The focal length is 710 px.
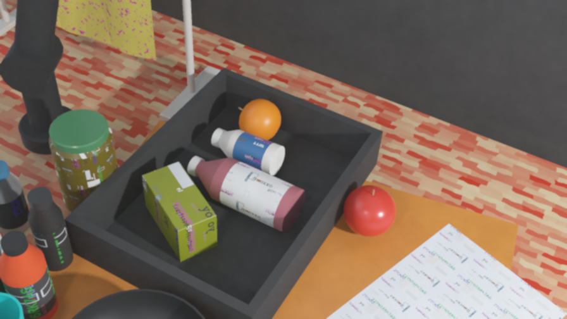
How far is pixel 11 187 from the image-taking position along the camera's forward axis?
99.2cm

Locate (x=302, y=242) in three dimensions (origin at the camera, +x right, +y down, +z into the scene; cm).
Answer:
(2.6, 11.2, 96.6)

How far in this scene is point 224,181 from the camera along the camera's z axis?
1.055 m

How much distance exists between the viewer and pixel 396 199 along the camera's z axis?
1.132 m

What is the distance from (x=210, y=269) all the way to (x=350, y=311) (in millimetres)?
205

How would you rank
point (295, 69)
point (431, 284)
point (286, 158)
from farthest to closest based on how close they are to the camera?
1. point (295, 69)
2. point (286, 158)
3. point (431, 284)

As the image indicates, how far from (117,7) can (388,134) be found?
51.2 cm

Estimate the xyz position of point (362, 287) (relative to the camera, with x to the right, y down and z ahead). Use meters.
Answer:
(0.112, 0.181, 1.010)

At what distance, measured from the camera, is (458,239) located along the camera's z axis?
1.079m

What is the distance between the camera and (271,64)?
136.4cm

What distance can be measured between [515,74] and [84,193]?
72.8 cm

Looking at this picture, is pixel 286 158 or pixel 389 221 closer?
pixel 389 221

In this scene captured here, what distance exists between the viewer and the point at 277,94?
118.3 centimetres

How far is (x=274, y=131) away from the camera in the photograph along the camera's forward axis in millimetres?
1163

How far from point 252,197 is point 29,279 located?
326mm

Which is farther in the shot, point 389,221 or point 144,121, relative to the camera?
point 144,121

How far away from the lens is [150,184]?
40.58 inches

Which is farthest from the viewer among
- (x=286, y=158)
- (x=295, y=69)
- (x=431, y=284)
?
(x=295, y=69)

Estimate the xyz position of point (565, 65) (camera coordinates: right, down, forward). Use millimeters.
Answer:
(454, -152, 1150)

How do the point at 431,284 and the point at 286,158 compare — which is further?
the point at 286,158

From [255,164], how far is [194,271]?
201 mm

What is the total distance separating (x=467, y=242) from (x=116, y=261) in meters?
0.517

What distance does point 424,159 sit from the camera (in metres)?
1.200
